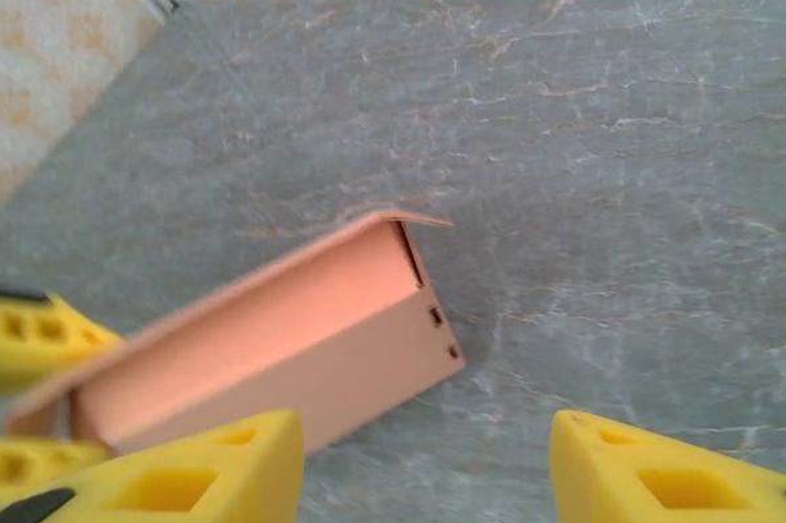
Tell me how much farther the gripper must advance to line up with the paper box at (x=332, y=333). That'd be 95 mm.
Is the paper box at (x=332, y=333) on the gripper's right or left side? I'm going with left.
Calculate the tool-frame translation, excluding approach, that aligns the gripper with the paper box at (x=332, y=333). It's 36 mm to the left and 47 mm down in the gripper's frame.
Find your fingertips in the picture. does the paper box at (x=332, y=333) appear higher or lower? In the picture, the paper box at (x=332, y=333) appears higher than the fingertips.
